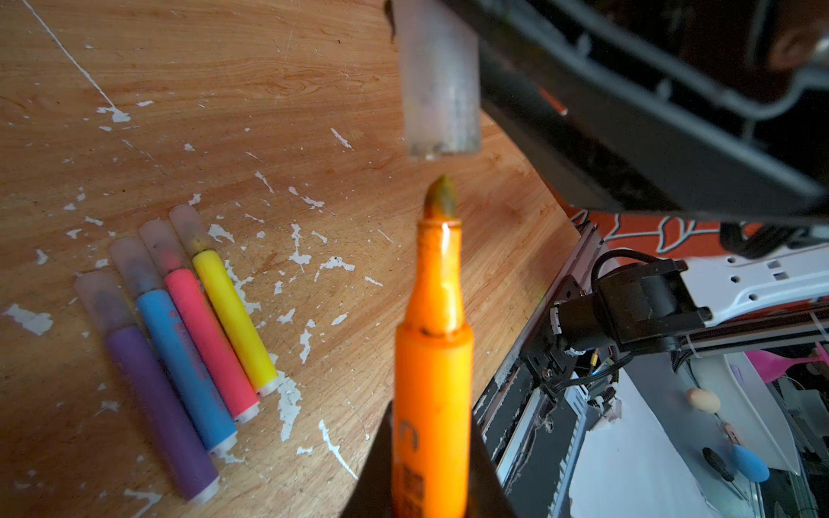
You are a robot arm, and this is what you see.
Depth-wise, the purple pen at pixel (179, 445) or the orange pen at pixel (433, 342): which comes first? orange pen
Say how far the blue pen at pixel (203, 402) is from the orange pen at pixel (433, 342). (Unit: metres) 0.189
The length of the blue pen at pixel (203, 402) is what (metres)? 0.135
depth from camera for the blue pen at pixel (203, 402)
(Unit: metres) 0.168
